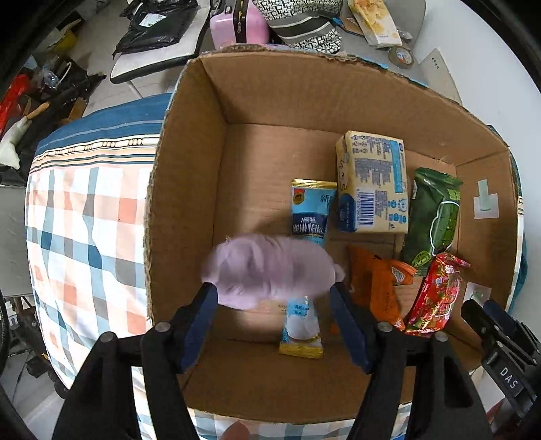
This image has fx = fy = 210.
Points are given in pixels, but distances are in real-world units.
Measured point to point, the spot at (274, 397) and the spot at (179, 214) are 14.9 centimetres apart.
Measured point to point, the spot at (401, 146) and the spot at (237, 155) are 16.2 centimetres apart.
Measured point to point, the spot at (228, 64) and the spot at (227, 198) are 12.5 centimetres apart.
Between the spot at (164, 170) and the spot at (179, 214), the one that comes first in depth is the spot at (164, 170).
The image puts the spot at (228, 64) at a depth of 11.2 centimetres.
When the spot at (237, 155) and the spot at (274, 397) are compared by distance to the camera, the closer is the spot at (274, 397).
